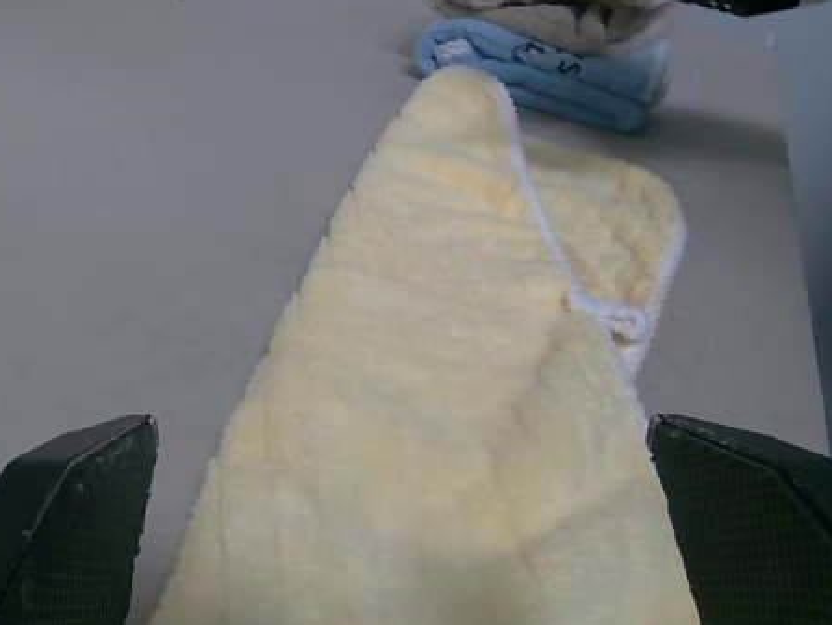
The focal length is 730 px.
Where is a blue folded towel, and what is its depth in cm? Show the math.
Position in the image: (556, 73)
Endpoints: (418, 57), (664, 91)
Apparent size = √((664 − 418)² + (91 − 57)²) = 248 px
Physical size ≈ 15.6 cm
Distance = focal length × physical size / apparent size = 730 × 15.6 / 248 = 45.9 cm
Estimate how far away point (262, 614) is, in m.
0.157
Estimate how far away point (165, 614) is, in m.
0.156
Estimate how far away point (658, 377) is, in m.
0.255
